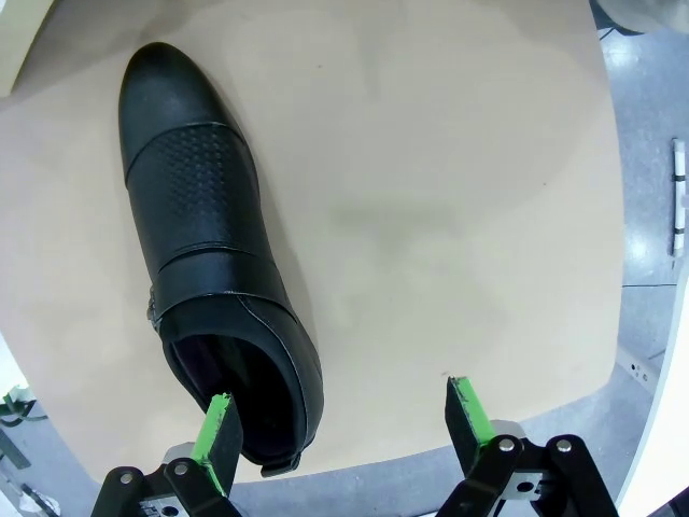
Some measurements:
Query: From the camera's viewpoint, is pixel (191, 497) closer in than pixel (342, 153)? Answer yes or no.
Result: yes
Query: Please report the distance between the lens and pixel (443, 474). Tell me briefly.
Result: Roughly 60.0 inches from the viewpoint.
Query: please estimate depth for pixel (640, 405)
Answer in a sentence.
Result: That's 55.6 inches.
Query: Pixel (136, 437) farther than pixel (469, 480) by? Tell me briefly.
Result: Just about 9.8 inches.
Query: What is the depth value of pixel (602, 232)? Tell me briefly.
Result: Roughly 10.7 inches from the viewpoint.
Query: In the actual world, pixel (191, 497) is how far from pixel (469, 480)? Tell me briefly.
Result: 2.7 inches
